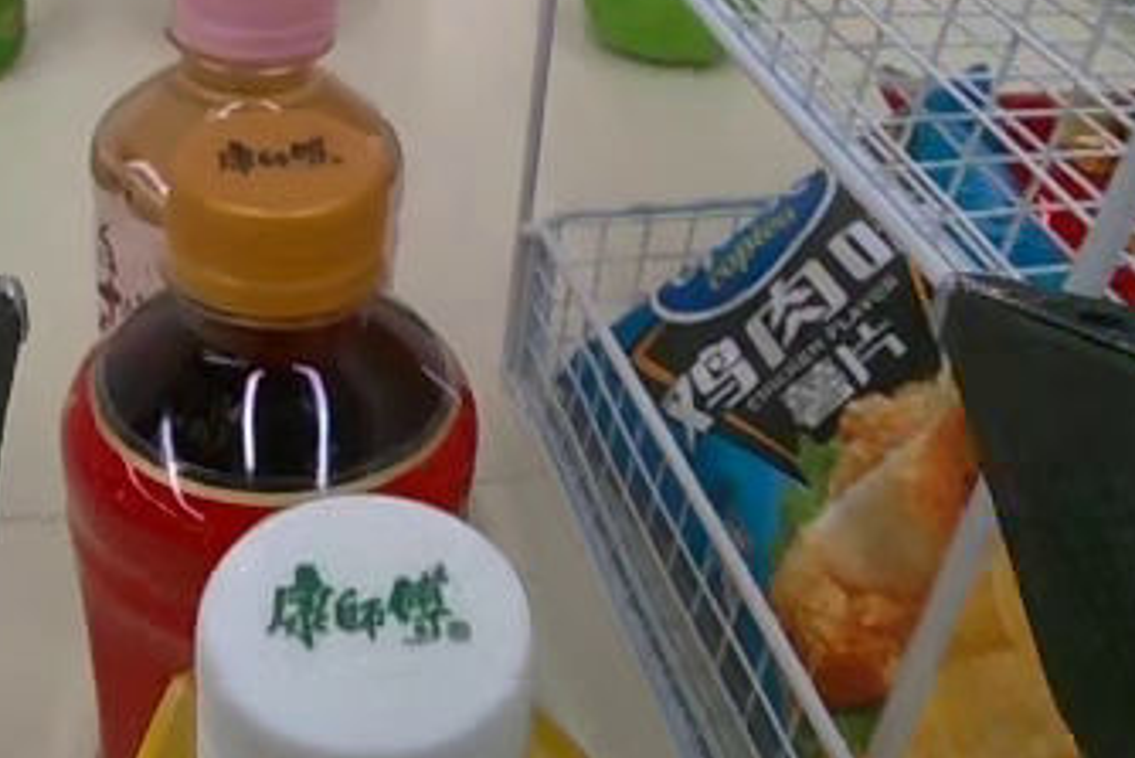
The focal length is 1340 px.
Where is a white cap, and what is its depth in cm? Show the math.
Position in the image: (361, 640)
Endpoints: (198, 686), (528, 686)
Size in pixels = 528 − 198 = 330 px
Actual size ≈ 2.8 cm
Distance from the camera = focal length × actual size / size in pixels = 1340 × 2.8 / 330 = 11.4 cm
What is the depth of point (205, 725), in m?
0.12
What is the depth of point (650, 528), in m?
0.29
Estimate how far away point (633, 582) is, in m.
0.30
